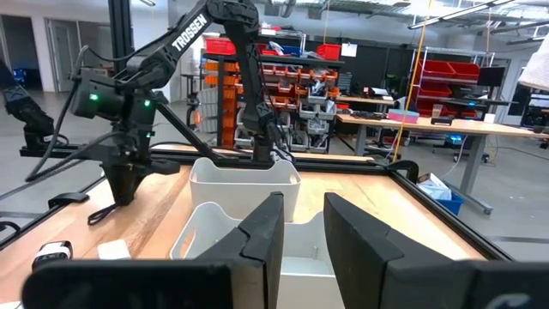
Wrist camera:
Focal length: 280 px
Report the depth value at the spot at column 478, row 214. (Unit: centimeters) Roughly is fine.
around 251 centimeters

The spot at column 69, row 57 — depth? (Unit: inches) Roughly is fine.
around 183 inches

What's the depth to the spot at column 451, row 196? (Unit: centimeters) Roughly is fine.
around 229 centimeters

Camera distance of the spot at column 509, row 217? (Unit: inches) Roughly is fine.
around 97 inches

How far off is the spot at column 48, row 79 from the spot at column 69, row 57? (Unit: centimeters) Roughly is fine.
around 50 centimeters

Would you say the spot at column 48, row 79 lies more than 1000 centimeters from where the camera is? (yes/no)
no

